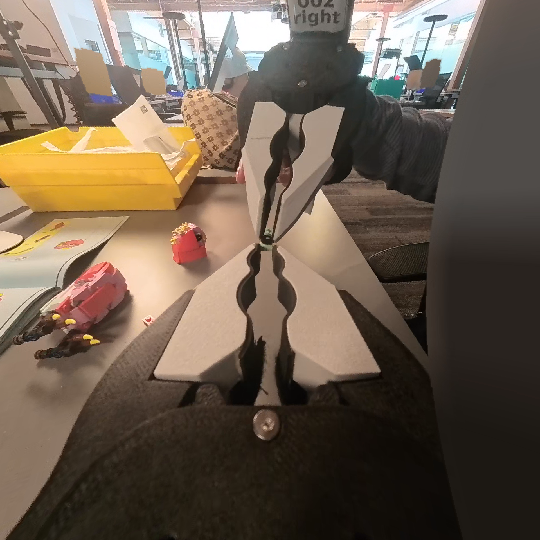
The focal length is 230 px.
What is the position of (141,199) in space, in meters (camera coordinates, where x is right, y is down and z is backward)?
(-0.230, -0.126, -0.407)

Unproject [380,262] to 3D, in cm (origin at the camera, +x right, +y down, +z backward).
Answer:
(20.3, -1.4, -41.7)

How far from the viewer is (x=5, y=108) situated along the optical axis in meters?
3.239

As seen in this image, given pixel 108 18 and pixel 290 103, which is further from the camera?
pixel 108 18

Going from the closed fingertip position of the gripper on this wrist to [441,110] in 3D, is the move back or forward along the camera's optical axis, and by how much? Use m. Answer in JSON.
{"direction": "forward", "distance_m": 3.129}

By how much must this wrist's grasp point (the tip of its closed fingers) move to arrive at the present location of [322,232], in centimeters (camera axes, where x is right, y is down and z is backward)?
(8.2, -4.4, -20.6)

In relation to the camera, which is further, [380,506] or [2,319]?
[2,319]

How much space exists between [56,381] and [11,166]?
1.303 ft

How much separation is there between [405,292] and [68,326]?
1.354 m

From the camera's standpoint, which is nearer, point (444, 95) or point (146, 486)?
point (146, 486)

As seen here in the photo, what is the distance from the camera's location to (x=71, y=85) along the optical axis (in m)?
2.704

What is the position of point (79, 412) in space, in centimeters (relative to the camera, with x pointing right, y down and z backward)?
(-13.1, 9.8, -15.6)

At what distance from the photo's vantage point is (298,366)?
71 mm

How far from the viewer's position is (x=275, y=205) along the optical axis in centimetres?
45.1

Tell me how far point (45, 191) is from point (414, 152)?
56.8 centimetres

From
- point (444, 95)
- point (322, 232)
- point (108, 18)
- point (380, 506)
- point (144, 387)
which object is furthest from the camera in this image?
point (108, 18)

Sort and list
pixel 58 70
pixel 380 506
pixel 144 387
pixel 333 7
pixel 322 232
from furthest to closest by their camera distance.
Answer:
pixel 58 70
pixel 322 232
pixel 333 7
pixel 144 387
pixel 380 506

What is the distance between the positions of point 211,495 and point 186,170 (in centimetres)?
48.7

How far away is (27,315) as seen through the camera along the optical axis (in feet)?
0.712

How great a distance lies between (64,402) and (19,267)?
0.202 metres

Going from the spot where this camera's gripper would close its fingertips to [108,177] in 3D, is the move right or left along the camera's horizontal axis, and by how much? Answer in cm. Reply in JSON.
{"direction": "left", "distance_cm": 26.8}

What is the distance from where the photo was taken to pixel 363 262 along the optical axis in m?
0.295

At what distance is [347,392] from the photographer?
0.060 meters

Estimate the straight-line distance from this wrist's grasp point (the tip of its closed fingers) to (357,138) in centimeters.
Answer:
18.5

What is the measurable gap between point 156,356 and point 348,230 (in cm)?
181.1

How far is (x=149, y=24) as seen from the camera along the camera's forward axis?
4.833 metres

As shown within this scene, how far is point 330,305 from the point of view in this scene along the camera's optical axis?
88mm
